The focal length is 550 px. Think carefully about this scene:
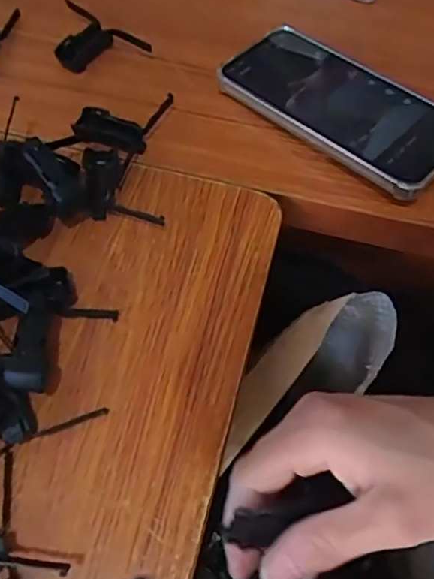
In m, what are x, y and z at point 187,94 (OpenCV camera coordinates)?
(-0.022, -0.141, 0.401)

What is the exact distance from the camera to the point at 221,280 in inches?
12.73

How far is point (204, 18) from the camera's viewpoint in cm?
44.8

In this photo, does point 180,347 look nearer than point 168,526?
No

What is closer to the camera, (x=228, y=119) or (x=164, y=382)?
(x=164, y=382)

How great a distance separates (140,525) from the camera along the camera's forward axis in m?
0.257

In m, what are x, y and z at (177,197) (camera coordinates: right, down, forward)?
(-0.025, -0.058, 0.350)

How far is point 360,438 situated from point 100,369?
0.480 ft

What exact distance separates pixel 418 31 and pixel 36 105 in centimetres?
30.5

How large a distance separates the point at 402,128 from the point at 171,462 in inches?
10.12

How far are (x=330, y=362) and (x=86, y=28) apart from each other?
312mm

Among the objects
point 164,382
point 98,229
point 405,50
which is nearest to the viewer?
point 164,382

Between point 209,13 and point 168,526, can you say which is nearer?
point 168,526

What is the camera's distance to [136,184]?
1.167 ft

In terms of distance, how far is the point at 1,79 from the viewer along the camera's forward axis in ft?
1.310

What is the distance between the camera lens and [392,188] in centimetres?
34.5

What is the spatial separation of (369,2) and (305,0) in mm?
52

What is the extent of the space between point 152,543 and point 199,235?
174mm

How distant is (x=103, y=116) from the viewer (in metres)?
0.370

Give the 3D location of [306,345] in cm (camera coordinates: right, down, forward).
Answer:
(5.6, 3.5, 34.7)

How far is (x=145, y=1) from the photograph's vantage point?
458 mm

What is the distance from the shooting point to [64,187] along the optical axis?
312 millimetres

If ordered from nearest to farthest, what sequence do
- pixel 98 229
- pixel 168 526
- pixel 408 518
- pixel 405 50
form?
pixel 408 518
pixel 168 526
pixel 98 229
pixel 405 50
